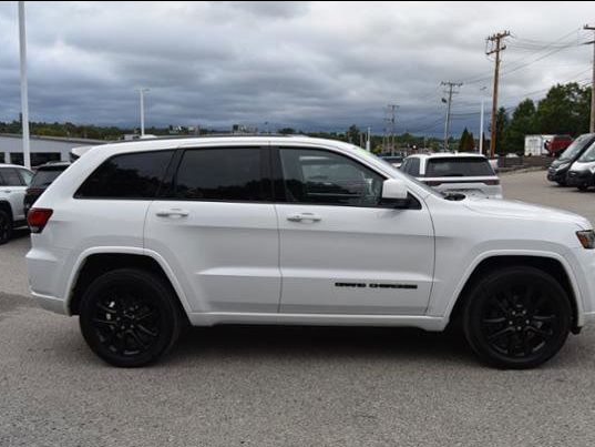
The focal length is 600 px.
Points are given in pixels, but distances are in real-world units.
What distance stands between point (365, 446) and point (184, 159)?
2696mm

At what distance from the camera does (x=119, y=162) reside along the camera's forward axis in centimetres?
504

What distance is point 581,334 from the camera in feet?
18.4

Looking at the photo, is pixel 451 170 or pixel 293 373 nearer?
pixel 293 373

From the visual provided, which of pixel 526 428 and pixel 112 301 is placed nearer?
pixel 526 428

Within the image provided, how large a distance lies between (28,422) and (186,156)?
89.7 inches

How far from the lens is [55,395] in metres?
4.37

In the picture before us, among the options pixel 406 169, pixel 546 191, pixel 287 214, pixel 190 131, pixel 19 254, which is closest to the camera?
pixel 287 214

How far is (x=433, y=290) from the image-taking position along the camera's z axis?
4.68m

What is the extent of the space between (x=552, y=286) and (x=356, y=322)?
5.04ft

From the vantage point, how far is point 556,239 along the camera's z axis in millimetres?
4625

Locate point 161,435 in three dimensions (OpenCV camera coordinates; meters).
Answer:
(-0.84, 1.30, 3.69)

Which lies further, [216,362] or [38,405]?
[216,362]

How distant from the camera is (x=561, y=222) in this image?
15.3 feet

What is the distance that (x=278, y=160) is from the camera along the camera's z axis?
4.89m

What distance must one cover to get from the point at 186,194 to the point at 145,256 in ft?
1.96

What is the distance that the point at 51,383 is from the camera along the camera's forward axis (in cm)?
461

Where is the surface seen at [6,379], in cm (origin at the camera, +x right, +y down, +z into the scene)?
(-226, 121, 469)

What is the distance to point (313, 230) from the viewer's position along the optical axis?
184 inches

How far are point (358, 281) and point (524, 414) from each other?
1.51 m

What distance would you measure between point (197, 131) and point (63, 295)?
6.75ft

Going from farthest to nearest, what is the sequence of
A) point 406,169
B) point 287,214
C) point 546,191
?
1. point 546,191
2. point 406,169
3. point 287,214

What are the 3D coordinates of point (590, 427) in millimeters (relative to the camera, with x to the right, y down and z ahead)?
(1830, 1275, 3696)
